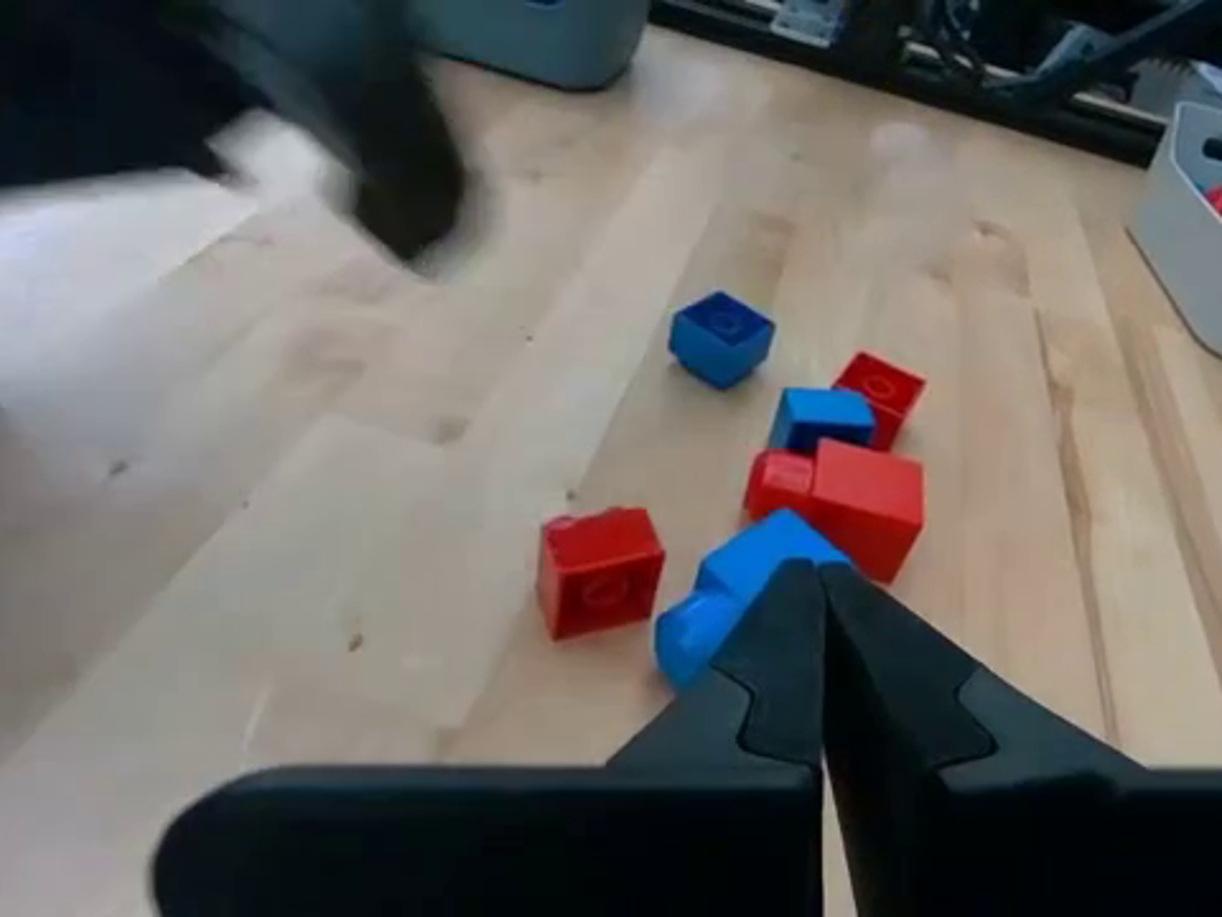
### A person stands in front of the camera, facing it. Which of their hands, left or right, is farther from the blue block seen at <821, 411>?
right

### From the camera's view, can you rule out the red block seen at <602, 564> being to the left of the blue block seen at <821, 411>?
no

